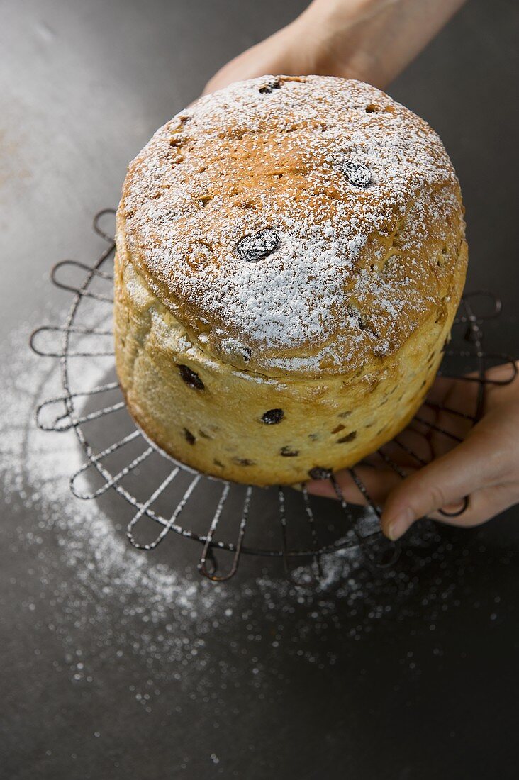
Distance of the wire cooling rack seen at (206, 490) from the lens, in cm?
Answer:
49.7 centimetres.
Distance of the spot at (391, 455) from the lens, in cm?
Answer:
47.9 centimetres.
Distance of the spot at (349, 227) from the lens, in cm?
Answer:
36.1 centimetres.
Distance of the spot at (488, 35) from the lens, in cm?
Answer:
62.2 centimetres.
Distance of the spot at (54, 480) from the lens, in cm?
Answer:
50.1 centimetres.
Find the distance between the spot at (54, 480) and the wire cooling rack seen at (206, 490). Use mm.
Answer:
75 millimetres.
